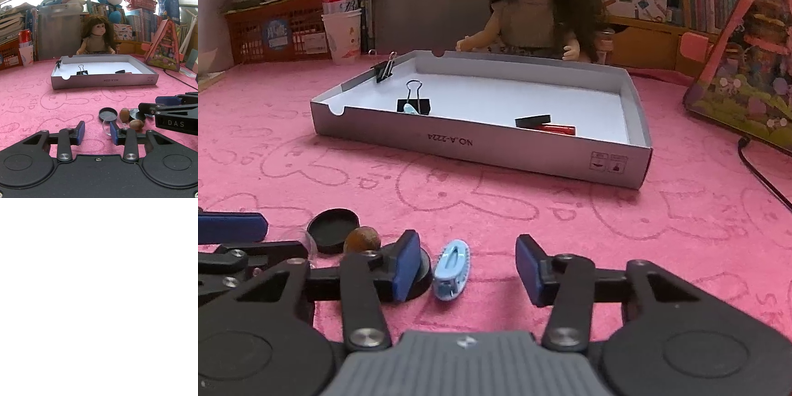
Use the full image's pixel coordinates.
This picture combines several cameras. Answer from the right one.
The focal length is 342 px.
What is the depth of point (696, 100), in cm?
34.6
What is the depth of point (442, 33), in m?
0.588
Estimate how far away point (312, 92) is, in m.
0.442
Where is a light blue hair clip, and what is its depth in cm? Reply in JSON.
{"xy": [451, 269], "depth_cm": 16.1}
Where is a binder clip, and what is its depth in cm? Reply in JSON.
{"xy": [413, 101], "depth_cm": 34.0}
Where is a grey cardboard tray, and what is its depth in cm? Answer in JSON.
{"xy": [471, 145], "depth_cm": 26.0}
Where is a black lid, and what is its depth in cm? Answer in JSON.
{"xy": [333, 225], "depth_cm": 19.7}
